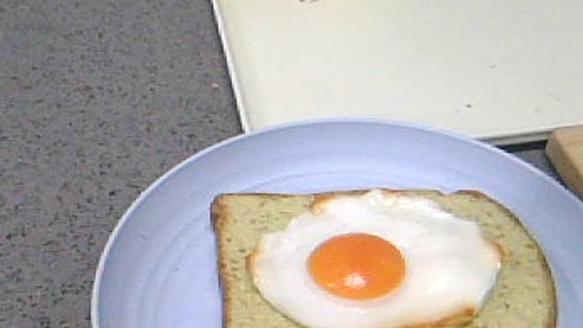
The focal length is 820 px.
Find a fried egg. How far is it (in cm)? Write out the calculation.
Position in the image: (373, 268)
Endpoints: (257, 287), (497, 247)
Size in the image = sqrt((497 - 257)^2 + (287 - 247)^2) = 243 px
True size: about 10.4 cm
Depth = focal length * true size / size in the image = 820 * 10.4 / 243 = 35.1 cm
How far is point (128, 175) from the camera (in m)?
0.44
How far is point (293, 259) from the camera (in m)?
0.35
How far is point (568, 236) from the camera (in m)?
0.37
